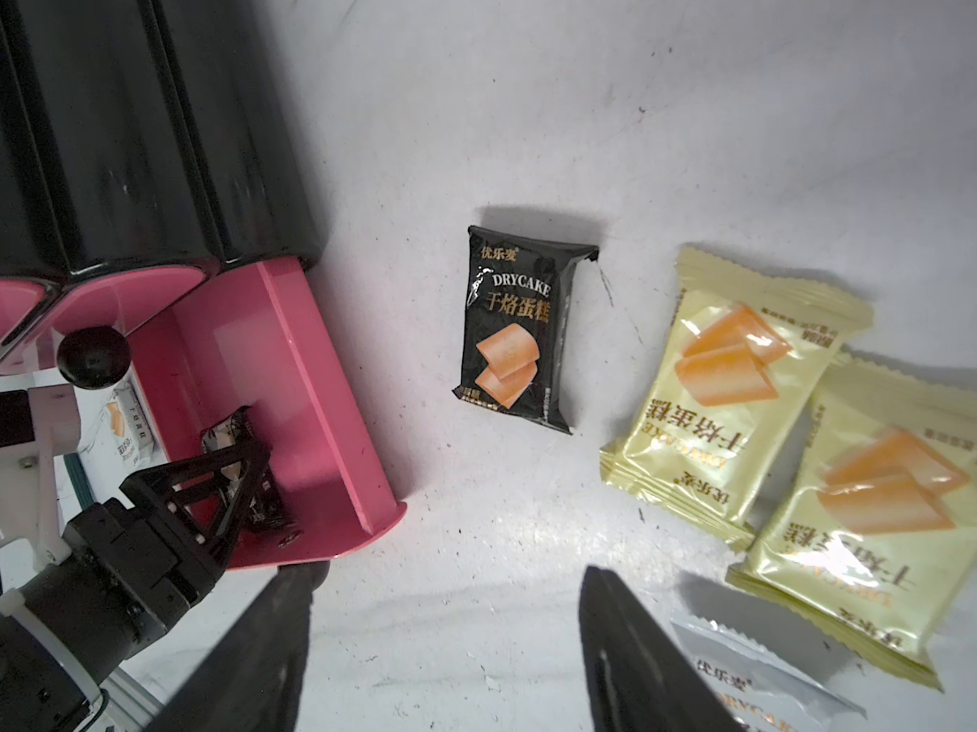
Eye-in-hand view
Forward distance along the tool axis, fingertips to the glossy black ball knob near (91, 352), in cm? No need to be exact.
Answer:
I'd say 14cm.
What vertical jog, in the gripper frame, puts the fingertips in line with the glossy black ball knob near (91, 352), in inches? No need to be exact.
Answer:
It's 1in down.
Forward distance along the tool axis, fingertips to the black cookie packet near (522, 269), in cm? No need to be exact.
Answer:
I'd say 11cm.
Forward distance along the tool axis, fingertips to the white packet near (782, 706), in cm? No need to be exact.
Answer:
I'd say 3cm.
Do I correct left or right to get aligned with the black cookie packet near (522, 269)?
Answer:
Right, no doubt.
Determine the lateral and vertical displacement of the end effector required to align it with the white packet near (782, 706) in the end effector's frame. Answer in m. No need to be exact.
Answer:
The gripper should go 0.11m to the right and 0.10m down.
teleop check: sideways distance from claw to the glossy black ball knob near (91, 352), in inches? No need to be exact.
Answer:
Just about 7in to the left.
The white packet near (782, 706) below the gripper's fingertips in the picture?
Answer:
Yes.
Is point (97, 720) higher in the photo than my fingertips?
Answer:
No.
